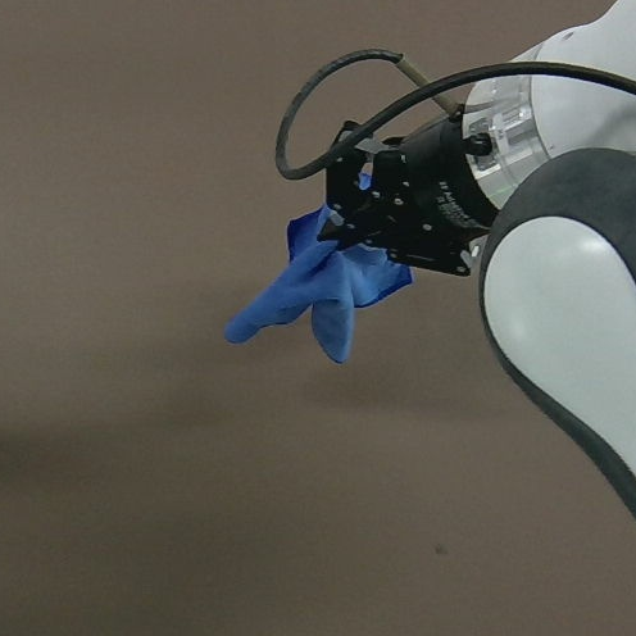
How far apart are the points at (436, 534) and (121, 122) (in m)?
0.509
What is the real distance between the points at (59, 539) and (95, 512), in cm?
4.2
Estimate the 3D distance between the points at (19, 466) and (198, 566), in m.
0.196
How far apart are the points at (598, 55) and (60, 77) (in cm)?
63.3
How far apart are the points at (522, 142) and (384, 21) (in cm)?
52.1
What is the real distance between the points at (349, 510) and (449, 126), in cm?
46.2
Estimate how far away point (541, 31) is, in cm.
88.8
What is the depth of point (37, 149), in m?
0.878
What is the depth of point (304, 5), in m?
0.890
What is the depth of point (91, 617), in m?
0.826
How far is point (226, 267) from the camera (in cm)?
86.5
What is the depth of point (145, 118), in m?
0.882
